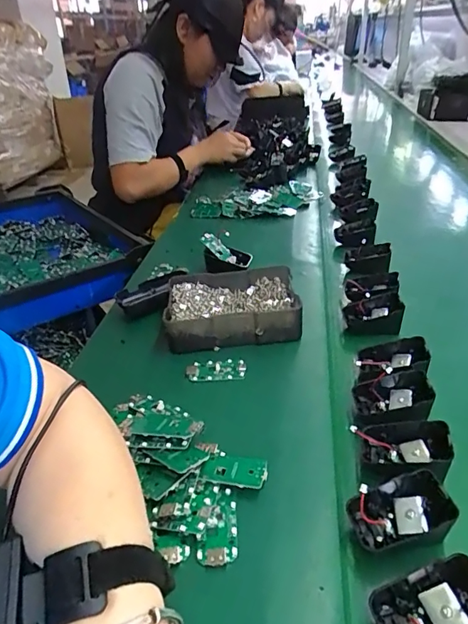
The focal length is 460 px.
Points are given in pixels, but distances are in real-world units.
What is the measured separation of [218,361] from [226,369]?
1.5cm

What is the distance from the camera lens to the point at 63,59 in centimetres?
106.6

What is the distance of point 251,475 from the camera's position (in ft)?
1.23

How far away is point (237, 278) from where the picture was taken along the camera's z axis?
0.62 metres

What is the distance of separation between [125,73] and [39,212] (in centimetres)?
38.3

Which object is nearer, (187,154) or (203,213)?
(203,213)

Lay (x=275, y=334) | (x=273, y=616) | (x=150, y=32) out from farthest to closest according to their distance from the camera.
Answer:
1. (x=150, y=32)
2. (x=275, y=334)
3. (x=273, y=616)

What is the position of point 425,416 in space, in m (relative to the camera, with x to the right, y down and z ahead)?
(0.167, 0.091, 0.401)

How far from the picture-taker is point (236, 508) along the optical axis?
14.36 inches

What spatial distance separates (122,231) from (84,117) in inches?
15.91

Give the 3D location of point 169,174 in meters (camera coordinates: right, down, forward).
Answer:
(-0.145, -0.307, 1.025)

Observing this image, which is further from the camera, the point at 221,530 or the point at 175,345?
the point at 175,345

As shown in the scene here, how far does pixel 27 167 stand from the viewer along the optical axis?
3.888ft

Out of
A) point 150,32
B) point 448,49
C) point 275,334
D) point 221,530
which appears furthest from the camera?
point 448,49

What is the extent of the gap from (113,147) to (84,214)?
17.6cm

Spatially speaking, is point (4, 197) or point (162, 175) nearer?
point (162, 175)

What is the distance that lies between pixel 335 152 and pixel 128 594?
1.22m

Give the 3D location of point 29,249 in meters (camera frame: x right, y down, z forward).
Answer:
(-0.453, -0.139, 1.018)

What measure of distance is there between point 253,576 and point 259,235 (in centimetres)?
61.6

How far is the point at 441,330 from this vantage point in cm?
105.3

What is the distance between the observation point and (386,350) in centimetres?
50.2

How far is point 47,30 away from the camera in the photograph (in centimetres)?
103.8

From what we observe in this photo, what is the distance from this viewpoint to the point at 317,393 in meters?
0.47
